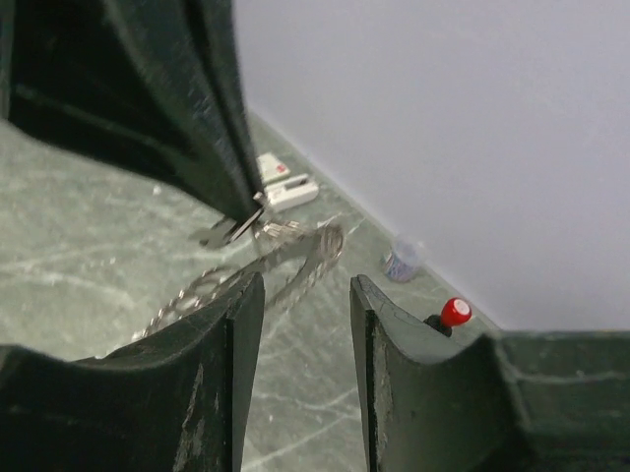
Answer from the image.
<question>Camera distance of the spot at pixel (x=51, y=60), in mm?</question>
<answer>That's 98 millimetres.</answer>
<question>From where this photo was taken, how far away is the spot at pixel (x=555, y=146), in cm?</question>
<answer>Approximately 48.7 centimetres.</answer>
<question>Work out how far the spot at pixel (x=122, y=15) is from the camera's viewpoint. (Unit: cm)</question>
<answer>Somewhere near 7.3 centimetres.</answer>
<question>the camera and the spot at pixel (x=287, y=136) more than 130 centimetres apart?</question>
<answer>no</answer>
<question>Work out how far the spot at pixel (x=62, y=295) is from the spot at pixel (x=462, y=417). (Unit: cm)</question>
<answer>48.1 centimetres</answer>
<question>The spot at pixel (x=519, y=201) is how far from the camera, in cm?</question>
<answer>54.2 centimetres from the camera.</answer>
